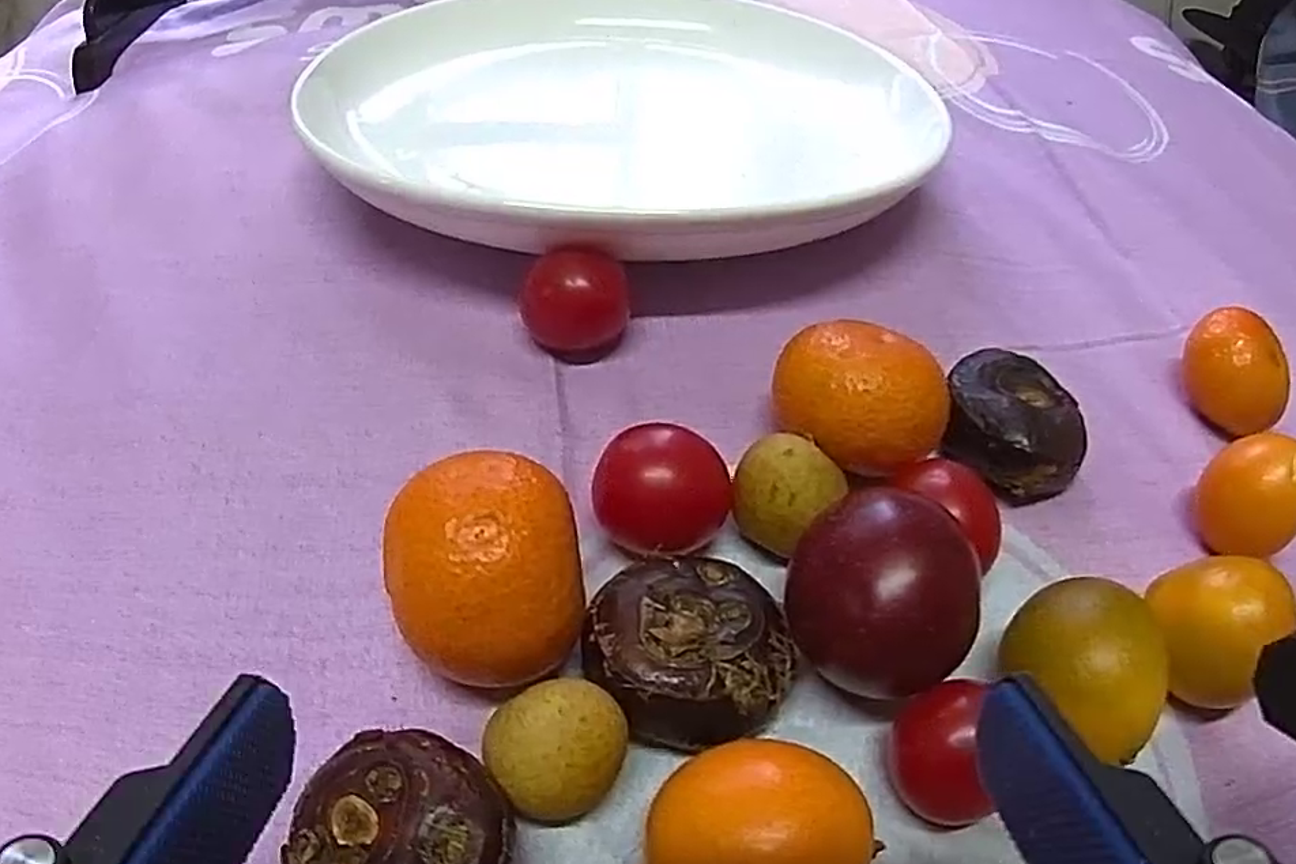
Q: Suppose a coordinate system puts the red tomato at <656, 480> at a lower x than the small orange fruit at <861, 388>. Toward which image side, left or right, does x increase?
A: Right
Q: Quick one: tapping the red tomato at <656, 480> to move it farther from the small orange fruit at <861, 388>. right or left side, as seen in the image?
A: Right
